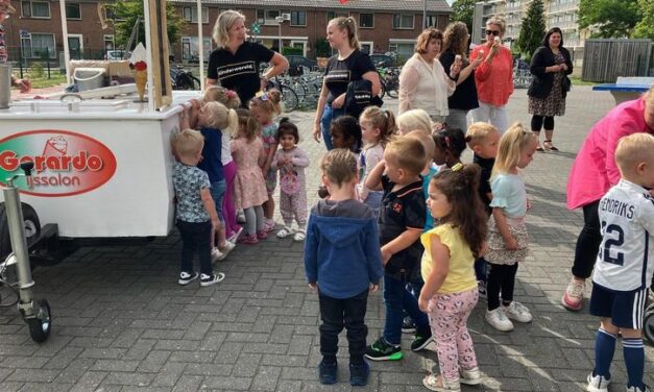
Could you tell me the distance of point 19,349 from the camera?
333 cm

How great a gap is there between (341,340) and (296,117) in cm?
1122

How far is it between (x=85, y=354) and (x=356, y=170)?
1915mm

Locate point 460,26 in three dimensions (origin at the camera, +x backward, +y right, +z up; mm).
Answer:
(-5957, 1407, 1787)

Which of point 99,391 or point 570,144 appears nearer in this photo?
point 99,391

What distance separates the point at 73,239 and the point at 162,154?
2.95ft

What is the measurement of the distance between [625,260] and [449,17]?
60.5 m

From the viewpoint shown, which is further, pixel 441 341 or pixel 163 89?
pixel 163 89

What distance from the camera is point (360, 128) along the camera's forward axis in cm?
439

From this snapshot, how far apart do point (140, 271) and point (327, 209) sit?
7.87 ft

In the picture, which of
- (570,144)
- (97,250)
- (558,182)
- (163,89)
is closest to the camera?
(163,89)

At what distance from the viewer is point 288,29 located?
56062 millimetres

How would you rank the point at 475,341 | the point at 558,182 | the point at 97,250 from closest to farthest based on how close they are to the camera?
the point at 475,341
the point at 97,250
the point at 558,182

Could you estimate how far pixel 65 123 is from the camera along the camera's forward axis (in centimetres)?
368

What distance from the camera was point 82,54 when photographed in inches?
1513

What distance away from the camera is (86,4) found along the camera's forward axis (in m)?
49.7

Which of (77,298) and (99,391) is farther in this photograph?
(77,298)

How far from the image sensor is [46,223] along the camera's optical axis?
12.6ft

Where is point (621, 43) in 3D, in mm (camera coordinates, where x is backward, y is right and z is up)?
(-30047, 15640, 8125)

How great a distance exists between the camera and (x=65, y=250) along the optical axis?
3.96 metres

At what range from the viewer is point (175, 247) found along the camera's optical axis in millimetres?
5078

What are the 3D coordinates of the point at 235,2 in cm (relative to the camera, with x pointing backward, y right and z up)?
(-5300, -861, 1815)

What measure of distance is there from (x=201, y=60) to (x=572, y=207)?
162 inches
